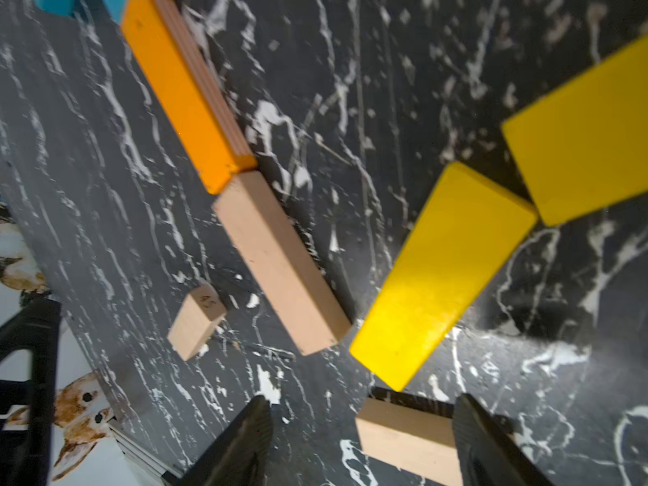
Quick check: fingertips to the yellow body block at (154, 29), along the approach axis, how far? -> 3.5 inches
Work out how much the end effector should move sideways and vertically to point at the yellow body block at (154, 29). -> 3.8 inches to the left / 4.5 inches up
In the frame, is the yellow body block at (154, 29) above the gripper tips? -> yes
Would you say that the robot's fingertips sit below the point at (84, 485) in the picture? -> no
